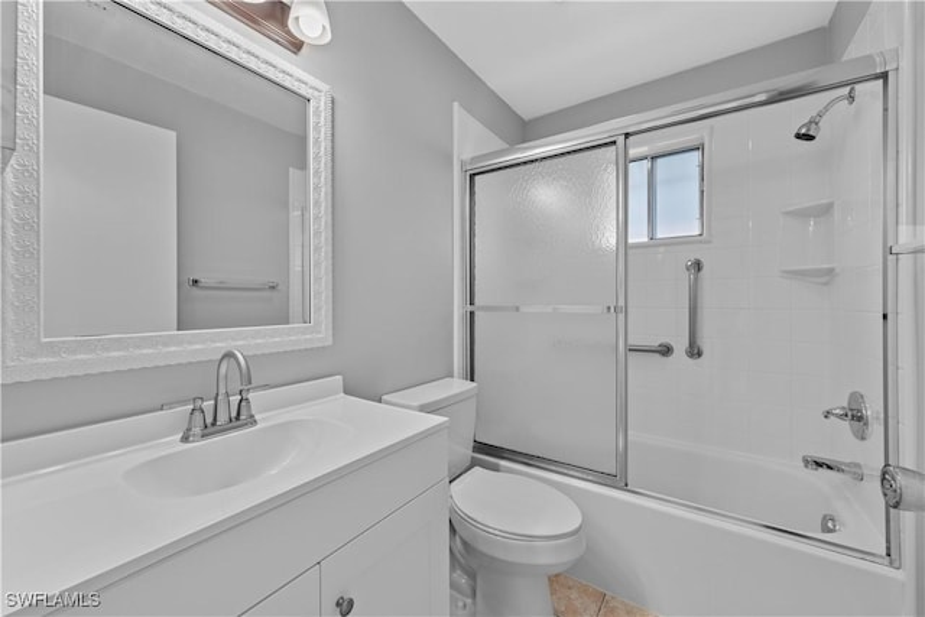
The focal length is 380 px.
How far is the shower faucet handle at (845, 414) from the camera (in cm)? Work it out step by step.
Endpoints: (857, 390), (857, 439)
True size ≈ 17.5 cm
Size in pixels = 439 - 390 = 49 px
Depth = focal length * true size / size in pixels = 380 * 17.5 / 49 = 135.7 cm
